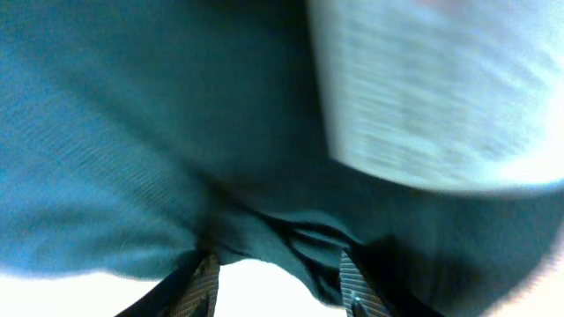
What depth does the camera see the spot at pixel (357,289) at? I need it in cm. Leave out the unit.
7.8
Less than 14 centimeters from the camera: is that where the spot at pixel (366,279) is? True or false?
true
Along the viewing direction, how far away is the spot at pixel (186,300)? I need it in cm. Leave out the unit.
6.5
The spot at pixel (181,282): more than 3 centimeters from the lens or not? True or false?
true
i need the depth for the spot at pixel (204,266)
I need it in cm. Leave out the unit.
7.8
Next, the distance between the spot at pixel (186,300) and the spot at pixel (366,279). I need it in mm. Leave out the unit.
43
